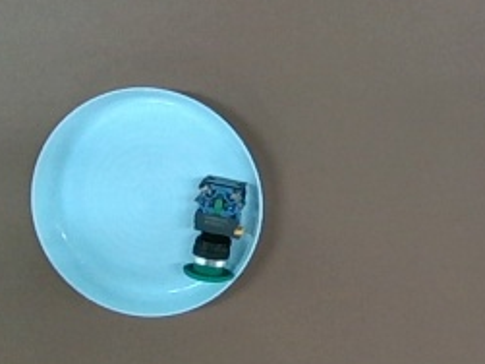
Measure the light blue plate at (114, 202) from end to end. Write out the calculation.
True size ≈ 18.3 cm
Opposite edges: (31, 202), (261, 202)
Size in pixels = 261 − 31 = 230 px
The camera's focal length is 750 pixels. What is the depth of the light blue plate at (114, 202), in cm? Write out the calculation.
Depth = focal length × true size ÷ size in pixels = 750 × 18.3 ÷ 230 = 59.7 cm
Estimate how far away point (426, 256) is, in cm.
60.6
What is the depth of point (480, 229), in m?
0.60
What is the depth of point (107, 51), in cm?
59.6
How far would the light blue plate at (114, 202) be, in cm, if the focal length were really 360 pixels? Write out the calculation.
Depth = focal length × true size ÷ size in pixels = 360 × 18.3 ÷ 230 = 28.6 cm
